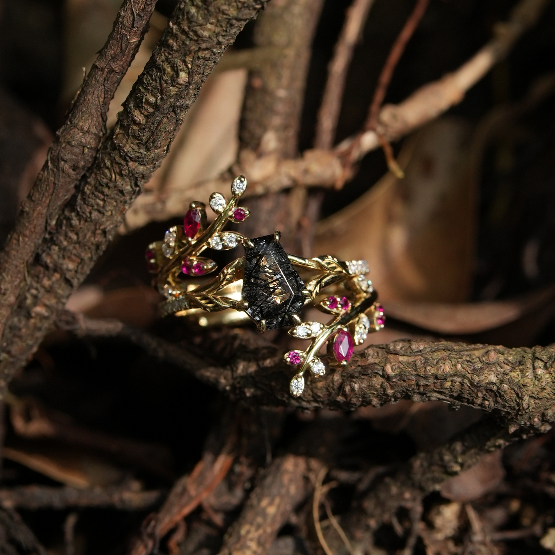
**Give the depth of the point at (25, 130) relative to the camera. Report lengths in mm. Number only.**
111

**Camera distance of the ring set at (264, 287) (mm)? Number only.**
82

**Can you tell how far the black rutilated quartz stone at (271, 284) is from the camera (mm)? Number only.**
82

**How far is the point at (167, 353) from me, looking through this camera (mm)? Number only.**
88

**Can you estimate how far the point at (516, 250) is from the ring set at (264, 287) (mm)? Number only.**
52

**How far is the point at (516, 250) from where the picture was taken (mm)? Number only.**
121

**For this image, determine the depth of the point at (391, 388). Report lengths in mm. Number only.**
75

